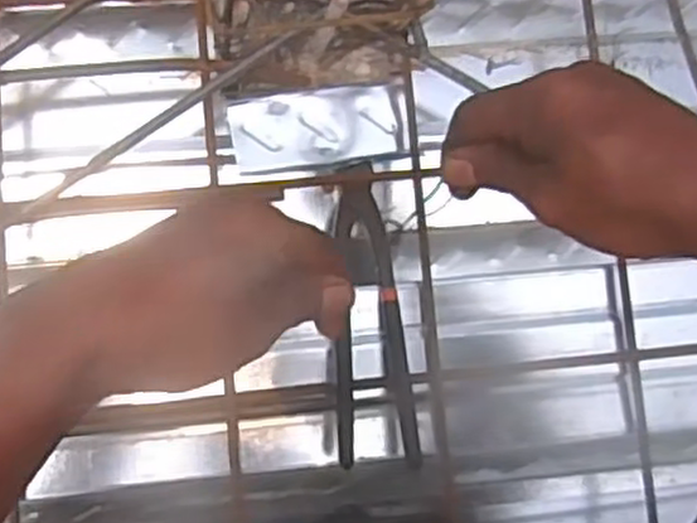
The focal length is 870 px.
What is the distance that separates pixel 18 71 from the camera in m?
0.616

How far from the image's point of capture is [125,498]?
658 mm

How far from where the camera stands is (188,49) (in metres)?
0.653

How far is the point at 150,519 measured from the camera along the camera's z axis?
66.7cm

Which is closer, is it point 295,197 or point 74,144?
point 74,144

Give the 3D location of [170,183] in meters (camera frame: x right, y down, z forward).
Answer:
(-0.132, -0.058, 0.635)

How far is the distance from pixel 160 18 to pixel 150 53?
3.0 cm

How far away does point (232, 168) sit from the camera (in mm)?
658

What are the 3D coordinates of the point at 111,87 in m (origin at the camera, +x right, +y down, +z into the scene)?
(-0.187, -0.137, 0.665)

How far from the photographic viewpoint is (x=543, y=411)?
69.9 centimetres

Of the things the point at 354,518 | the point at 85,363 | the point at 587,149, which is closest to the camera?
the point at 85,363

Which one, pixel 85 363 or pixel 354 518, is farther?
pixel 354 518

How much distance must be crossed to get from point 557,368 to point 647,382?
0.223 feet

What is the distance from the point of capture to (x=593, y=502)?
2.491 ft

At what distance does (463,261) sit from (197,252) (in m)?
0.390

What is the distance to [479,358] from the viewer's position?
712 mm

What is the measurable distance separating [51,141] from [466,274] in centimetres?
36.0

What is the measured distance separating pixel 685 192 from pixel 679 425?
0.417 meters

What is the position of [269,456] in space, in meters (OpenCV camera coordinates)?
(-0.058, 0.139, 0.643)

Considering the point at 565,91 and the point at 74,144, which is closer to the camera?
the point at 565,91

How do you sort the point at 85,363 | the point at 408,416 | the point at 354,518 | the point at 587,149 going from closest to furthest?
the point at 85,363 < the point at 587,149 < the point at 408,416 < the point at 354,518

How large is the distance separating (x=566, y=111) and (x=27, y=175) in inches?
20.18

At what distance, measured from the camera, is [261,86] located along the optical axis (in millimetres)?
693
